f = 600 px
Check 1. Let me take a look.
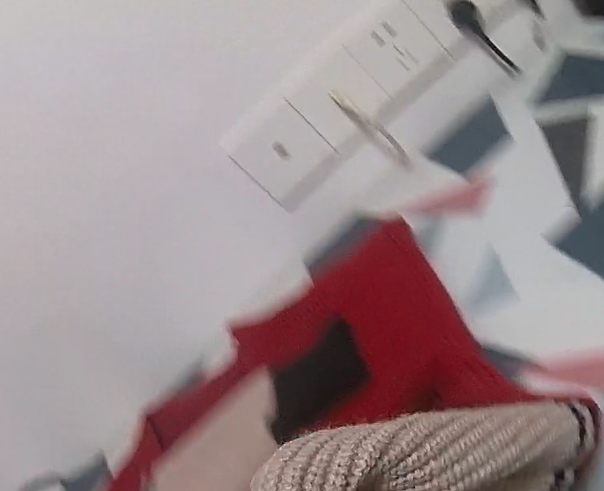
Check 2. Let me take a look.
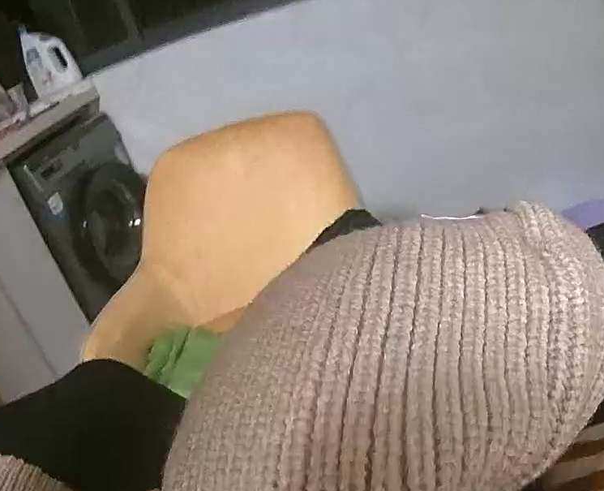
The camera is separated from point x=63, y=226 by 194 cm.
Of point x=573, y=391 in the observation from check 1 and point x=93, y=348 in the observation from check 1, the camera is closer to point x=573, y=391 in the observation from check 1.
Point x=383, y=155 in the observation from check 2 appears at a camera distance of 223 cm.
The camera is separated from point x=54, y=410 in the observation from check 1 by 71 cm.
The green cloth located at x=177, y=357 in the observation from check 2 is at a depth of 120 cm.
